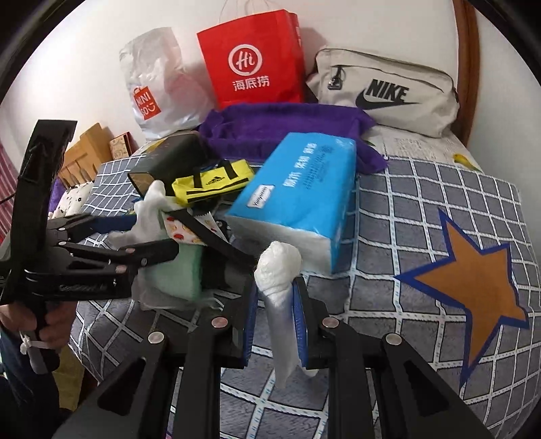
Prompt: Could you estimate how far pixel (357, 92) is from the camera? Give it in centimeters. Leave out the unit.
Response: 33.6

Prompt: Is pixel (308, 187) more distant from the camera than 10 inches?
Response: No

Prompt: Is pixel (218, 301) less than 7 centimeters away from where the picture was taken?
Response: No

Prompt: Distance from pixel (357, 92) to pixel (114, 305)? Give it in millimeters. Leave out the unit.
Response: 541

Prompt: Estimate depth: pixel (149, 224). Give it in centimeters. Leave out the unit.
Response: 17.2

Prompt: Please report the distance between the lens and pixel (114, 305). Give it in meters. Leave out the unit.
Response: 0.179

